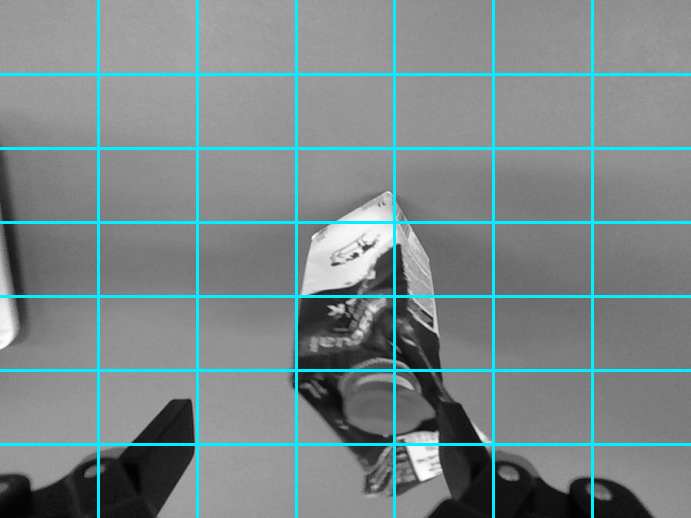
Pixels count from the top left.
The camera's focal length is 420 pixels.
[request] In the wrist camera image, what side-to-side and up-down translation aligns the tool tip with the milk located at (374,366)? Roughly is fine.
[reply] 0.02 metres to the right; 0.02 metres up
